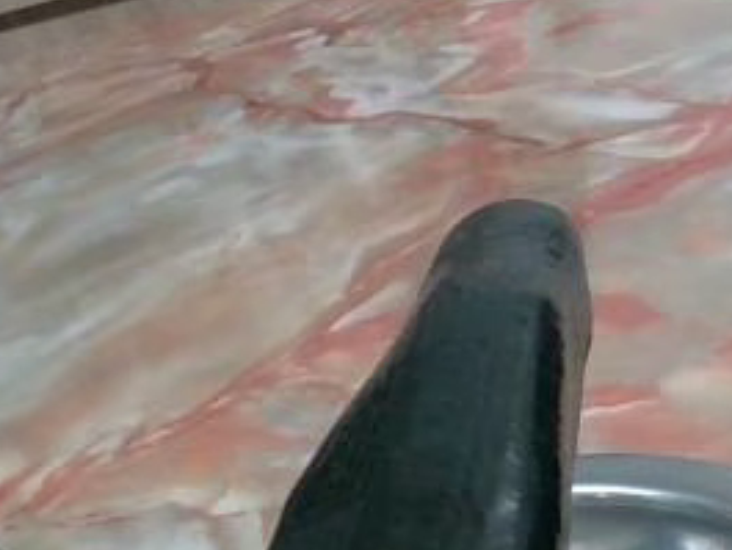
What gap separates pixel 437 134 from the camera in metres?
0.47

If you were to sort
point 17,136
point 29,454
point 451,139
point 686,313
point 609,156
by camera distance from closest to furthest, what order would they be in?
1. point 686,313
2. point 29,454
3. point 609,156
4. point 451,139
5. point 17,136

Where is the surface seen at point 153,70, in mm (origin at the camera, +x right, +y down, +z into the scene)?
(-137, -134, 760)

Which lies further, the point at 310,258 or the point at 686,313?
the point at 310,258

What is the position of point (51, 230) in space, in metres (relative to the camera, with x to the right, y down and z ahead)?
(-0.139, -0.020, 0.526)

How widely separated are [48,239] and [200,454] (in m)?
0.24

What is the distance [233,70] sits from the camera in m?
0.69

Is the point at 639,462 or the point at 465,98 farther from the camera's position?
the point at 465,98

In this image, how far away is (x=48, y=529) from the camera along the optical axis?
0.30m

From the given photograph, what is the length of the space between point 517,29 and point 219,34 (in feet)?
0.90

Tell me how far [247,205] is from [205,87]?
222mm

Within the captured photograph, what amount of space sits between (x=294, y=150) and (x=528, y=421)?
1.498 ft

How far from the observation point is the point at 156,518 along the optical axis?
28.5 centimetres

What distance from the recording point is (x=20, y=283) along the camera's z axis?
0.47 metres

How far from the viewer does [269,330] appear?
1.176 feet

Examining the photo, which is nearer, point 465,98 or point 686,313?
point 686,313

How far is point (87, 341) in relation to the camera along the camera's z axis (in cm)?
40.0

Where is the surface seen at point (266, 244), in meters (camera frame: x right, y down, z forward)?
(-0.036, -0.012, 0.427)

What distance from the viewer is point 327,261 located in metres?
0.39

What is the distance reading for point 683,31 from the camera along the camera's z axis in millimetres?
494

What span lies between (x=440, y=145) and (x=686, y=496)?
12.43 inches

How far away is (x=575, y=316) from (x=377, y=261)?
295mm

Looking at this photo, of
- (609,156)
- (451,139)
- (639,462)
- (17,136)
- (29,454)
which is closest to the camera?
(639,462)
